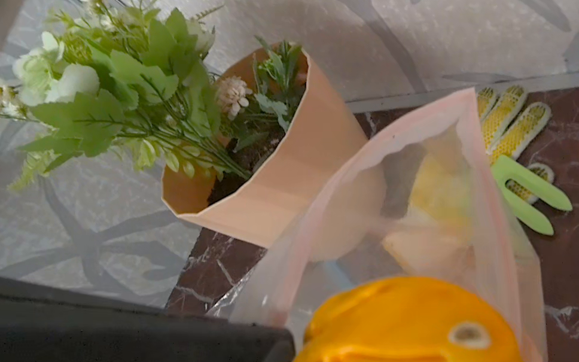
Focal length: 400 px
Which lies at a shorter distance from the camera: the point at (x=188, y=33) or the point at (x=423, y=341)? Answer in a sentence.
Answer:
Looking at the point at (x=188, y=33) and the point at (x=423, y=341), what sits nearer the lens is the point at (x=423, y=341).
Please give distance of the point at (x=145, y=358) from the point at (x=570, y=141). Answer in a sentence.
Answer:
The estimated distance from the point at (x=570, y=141) to the point at (x=145, y=358) is 15.8 inches.
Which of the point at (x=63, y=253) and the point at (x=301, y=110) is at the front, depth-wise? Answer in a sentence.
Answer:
In the comparison between the point at (x=63, y=253) and the point at (x=301, y=110), the closer to the camera is the point at (x=301, y=110).
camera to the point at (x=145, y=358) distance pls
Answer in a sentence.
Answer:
The point at (x=145, y=358) lies at roughly 3.8 inches from the camera.
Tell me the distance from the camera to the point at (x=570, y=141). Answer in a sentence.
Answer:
The distance between the lens and the point at (x=570, y=141) is 13.7 inches.
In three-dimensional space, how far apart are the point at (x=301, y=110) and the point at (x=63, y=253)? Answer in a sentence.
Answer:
Between the point at (x=301, y=110) and the point at (x=63, y=253), the distance is 18.7 inches.
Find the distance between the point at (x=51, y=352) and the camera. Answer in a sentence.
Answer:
The camera sees the point at (x=51, y=352) at a depth of 3.5 inches.
